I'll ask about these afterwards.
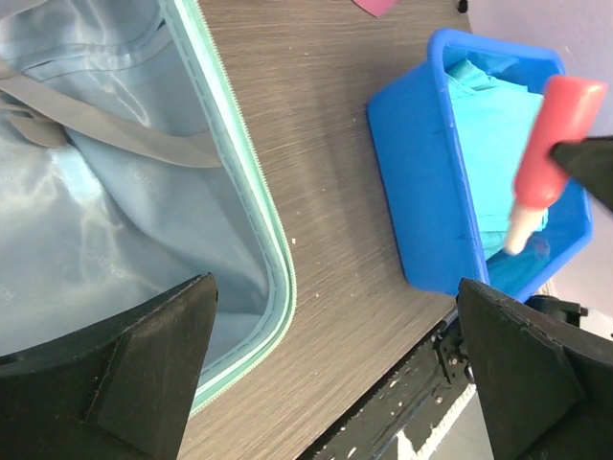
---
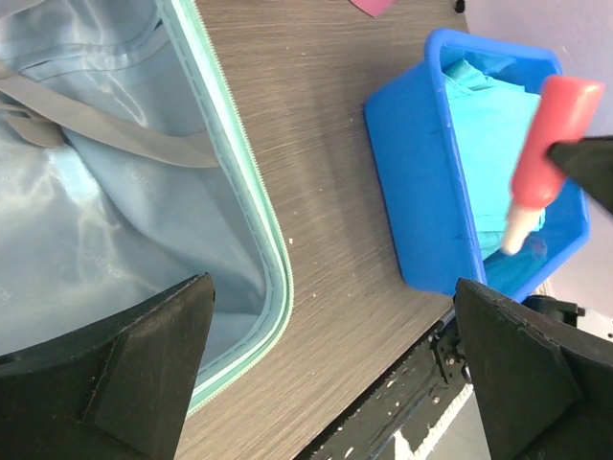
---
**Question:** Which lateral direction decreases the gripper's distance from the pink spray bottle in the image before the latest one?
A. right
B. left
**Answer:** A

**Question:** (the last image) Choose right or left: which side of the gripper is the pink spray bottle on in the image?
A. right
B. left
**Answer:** A

